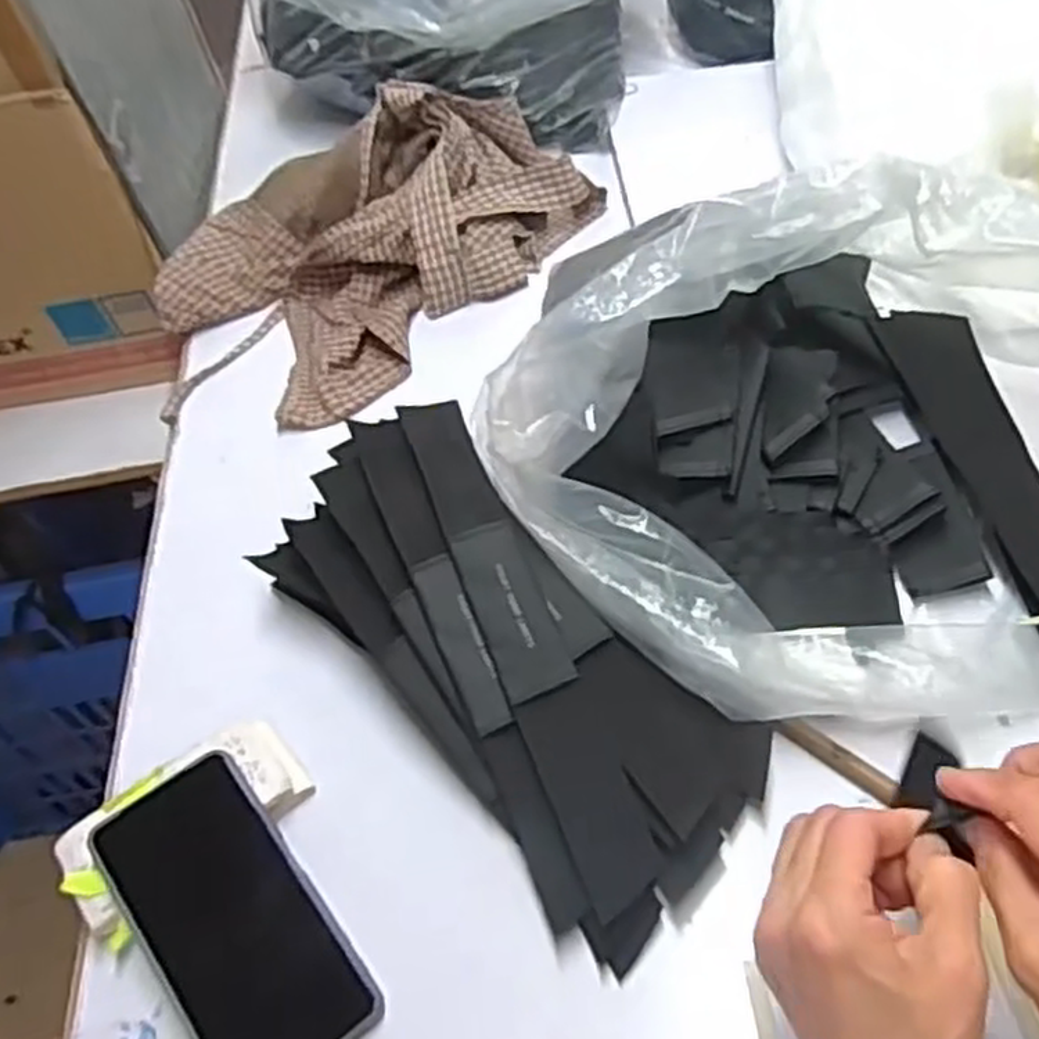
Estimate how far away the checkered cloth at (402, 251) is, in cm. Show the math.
Edges: (228, 357), (525, 123)
Actual span: about 31.6 cm
Span in the image = sqrt((525 - 228)^2 + (357 - 123)^2) = 378 px
Focal length: about 980 px
Depth = focal length * actual span / span in the image = 980 * 31.6 / 378 = 81.9 cm
